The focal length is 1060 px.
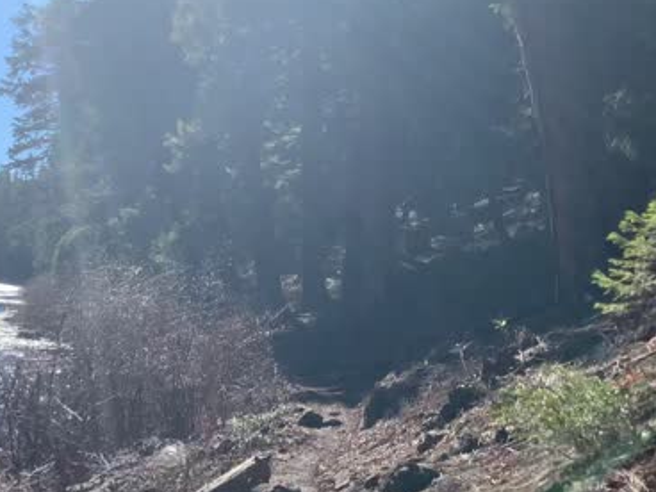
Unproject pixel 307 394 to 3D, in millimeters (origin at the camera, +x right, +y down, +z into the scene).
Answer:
(-291, 2099, 14959)

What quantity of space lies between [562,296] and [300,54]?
31.4ft

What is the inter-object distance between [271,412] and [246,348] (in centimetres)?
201

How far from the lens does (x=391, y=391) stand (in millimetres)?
12198

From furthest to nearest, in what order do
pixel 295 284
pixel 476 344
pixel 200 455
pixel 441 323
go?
1. pixel 295 284
2. pixel 441 323
3. pixel 476 344
4. pixel 200 455

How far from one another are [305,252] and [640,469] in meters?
19.2

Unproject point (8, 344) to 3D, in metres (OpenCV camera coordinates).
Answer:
(-7.10, 2.20, 23.01)

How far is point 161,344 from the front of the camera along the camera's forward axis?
12427 millimetres

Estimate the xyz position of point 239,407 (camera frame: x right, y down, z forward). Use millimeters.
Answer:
(-1043, 1910, 12483)

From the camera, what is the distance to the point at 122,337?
1306 centimetres

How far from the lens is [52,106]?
116ft

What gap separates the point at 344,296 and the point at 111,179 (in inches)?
425

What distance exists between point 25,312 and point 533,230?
53.7ft

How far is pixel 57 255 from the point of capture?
104 ft

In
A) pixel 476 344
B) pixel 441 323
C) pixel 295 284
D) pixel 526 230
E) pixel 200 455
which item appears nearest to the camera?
pixel 200 455

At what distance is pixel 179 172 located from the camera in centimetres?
2607

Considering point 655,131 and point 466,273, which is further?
point 466,273

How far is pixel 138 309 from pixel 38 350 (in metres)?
7.29

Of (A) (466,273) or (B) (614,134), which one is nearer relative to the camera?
(B) (614,134)

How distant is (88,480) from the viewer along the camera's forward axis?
7.73 m

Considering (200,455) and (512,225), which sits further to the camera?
(512,225)

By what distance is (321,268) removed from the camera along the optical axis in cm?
2477

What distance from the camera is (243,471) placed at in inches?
291
